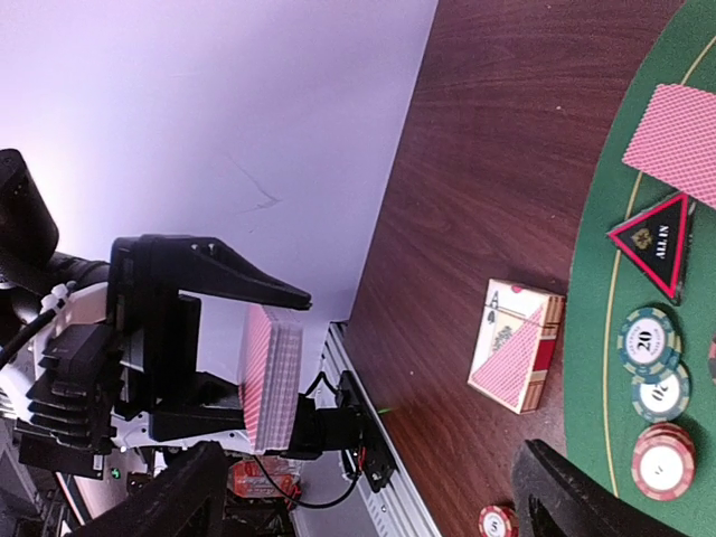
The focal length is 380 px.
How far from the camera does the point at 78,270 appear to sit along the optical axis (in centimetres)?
18.0

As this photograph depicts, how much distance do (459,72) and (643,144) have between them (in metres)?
0.267

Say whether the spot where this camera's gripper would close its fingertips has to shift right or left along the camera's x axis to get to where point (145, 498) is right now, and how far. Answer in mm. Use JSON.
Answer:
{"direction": "left", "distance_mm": 48}

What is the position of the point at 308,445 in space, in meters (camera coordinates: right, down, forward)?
(-0.071, 0.231, 0.447)

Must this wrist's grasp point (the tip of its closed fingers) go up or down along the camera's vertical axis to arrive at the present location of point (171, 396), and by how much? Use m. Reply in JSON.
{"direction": "down", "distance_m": 0.019}

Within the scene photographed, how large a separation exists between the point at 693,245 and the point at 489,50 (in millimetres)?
290

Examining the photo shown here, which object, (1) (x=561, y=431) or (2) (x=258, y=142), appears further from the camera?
(2) (x=258, y=142)

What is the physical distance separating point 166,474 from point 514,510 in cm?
29.2

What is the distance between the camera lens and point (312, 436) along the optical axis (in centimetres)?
45.5

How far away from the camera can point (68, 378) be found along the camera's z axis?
92mm

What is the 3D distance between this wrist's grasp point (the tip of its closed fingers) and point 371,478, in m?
0.433

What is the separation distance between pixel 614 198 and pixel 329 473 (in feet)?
2.059

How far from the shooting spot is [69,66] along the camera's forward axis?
0.374 metres

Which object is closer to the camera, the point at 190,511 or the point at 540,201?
the point at 190,511

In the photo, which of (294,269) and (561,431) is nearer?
(561,431)

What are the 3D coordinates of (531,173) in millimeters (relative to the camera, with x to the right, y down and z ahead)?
(140, -77, 289)

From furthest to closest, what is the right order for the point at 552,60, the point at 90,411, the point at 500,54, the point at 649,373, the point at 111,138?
the point at 111,138 > the point at 500,54 > the point at 552,60 > the point at 649,373 > the point at 90,411

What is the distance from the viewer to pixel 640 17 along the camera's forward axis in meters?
0.180

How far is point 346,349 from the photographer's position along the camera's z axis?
0.613 metres

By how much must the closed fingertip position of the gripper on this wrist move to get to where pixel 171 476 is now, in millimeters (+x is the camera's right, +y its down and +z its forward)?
(-46, -6, -21)

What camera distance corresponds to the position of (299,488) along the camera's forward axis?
2.544 feet

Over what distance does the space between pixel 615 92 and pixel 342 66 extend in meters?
0.387

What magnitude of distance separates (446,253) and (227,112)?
1.170 ft

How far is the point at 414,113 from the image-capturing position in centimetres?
48.5

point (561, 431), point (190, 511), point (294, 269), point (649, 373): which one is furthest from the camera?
point (294, 269)

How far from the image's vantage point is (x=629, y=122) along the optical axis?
0.199 m

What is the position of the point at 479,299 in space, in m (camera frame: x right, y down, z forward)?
(0.106, 0.030, 0.336)
